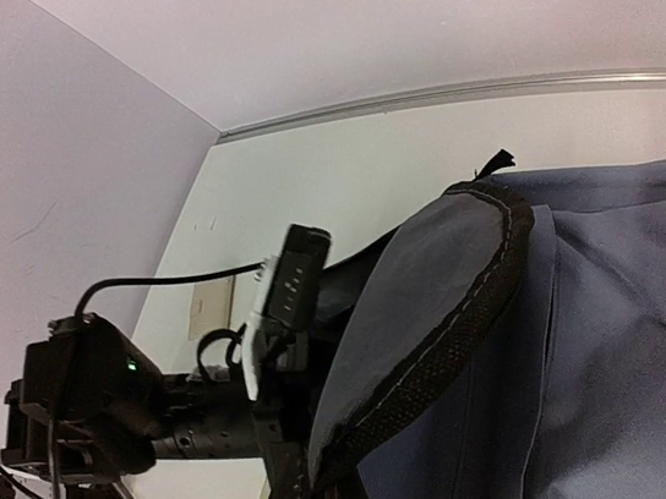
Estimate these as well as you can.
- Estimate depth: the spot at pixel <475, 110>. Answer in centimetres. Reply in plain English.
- The spot at pixel <475, 110> is at a depth of 48 centimetres.
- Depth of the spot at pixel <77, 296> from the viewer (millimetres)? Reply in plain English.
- From the viewpoint of this photo, the spot at pixel <77, 296> is 721 millimetres away.
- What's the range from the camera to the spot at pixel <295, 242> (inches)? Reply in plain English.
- In this image, the depth of the spot at pixel <295, 242> is roughly 8 inches.
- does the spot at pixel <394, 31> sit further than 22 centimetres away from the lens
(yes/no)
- Yes
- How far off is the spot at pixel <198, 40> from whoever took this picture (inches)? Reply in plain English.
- The z-distance from the camera to the spot at pixel <198, 40> is 24 inches.
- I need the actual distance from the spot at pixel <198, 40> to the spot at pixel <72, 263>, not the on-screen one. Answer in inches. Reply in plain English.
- Between the spot at pixel <198, 40> and the spot at pixel <72, 263>, the distance is 19 inches.
